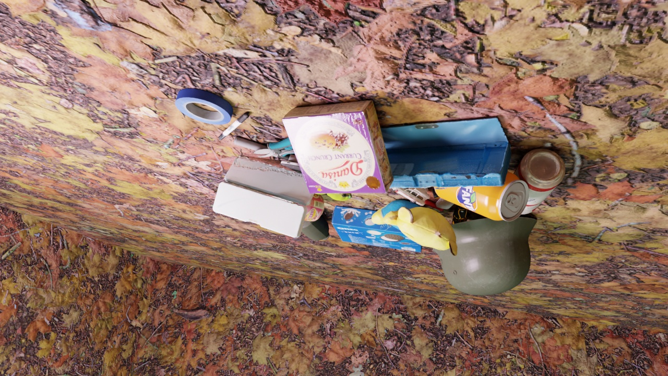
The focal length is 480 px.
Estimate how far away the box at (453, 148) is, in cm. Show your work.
Opposite edges: (388, 159), (510, 150)
True size: about 19.5 cm
Size in the image = sqrt((510 - 388)^2 + (159 - 150)^2) = 122 px
Distance from the camera = focal length * true size / size in the image = 480 * 19.5 / 122 = 76.7 cm
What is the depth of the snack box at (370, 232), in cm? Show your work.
Opposite edges: (338, 233), (420, 245)
True size: about 23.0 cm
Size in the image = sqrt((420 - 338)^2 + (245 - 233)^2) = 83 px
Distance from the camera = focal length * true size / size in the image = 480 * 23.0 / 83 = 133.0 cm
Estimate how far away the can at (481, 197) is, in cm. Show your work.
Opposite edges: (440, 198), (523, 180)
True size: about 14.0 cm
Size in the image = sqrt((523 - 440)^2 + (198 - 180)^2) = 85 px
Distance from the camera = focal length * true size / size in the image = 480 * 14.0 / 85 = 79.1 cm
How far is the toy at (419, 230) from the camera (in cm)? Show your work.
Opposite edges: (374, 213), (457, 252)
True size: about 20.1 cm
Size in the image = sqrt((457 - 374)^2 + (252 - 213)^2) = 92 px
Distance from the camera = focal length * true size / size in the image = 480 * 20.1 / 92 = 104.9 cm
